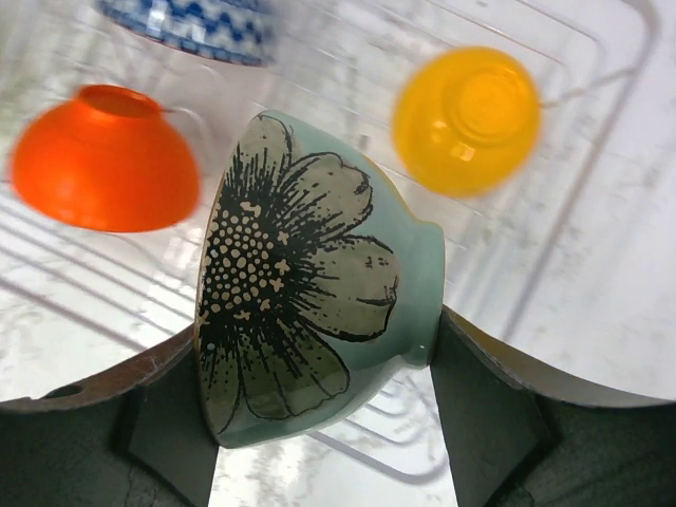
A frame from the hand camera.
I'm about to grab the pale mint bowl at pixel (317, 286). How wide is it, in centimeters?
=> 7.1 cm
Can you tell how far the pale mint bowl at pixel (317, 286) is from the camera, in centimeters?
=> 10.7 cm
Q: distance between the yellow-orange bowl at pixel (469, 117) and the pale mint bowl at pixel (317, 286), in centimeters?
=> 20.6 cm
